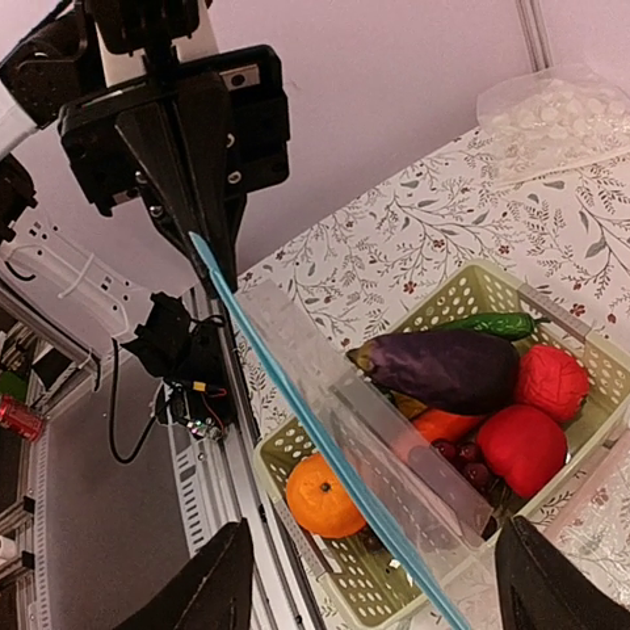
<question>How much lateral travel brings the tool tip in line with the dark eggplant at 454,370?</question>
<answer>7 cm right.</answer>
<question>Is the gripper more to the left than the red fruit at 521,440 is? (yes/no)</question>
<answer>Yes.</answer>
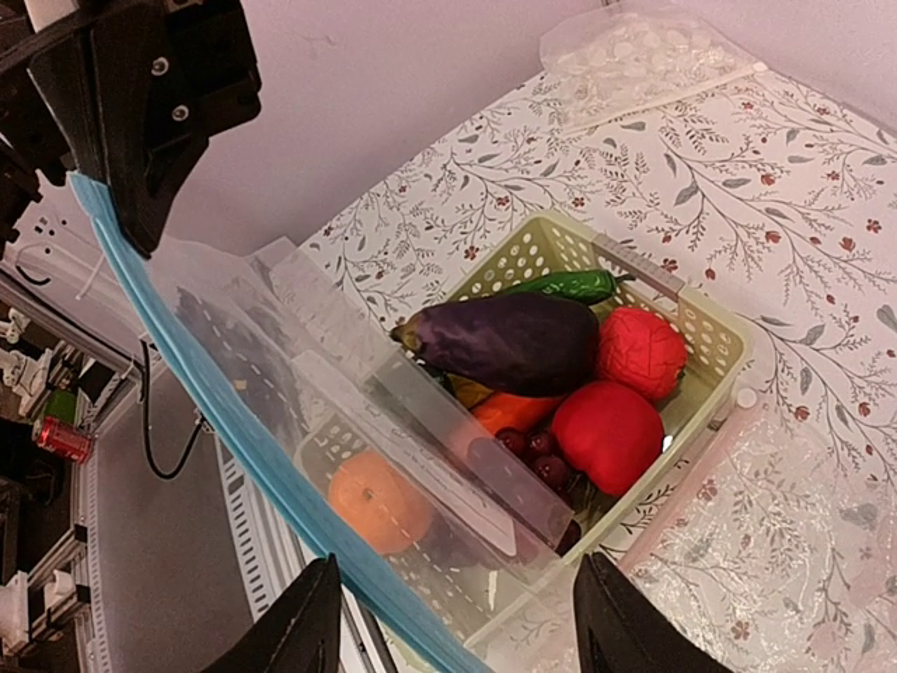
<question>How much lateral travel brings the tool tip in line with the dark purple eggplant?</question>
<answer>5 cm right.</answer>
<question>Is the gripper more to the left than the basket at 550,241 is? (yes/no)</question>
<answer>Yes.</answer>
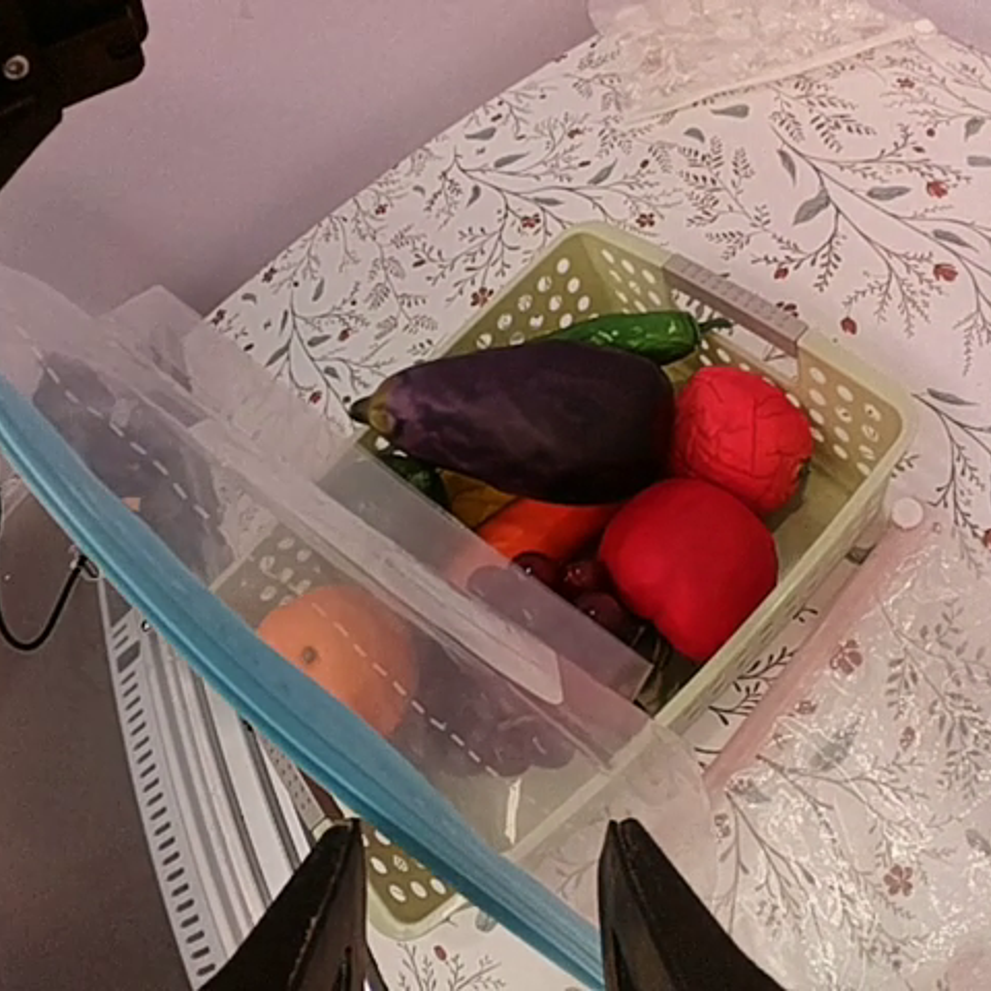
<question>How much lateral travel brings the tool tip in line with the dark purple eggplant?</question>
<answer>3 cm right.</answer>
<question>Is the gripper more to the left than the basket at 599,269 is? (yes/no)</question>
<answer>Yes.</answer>
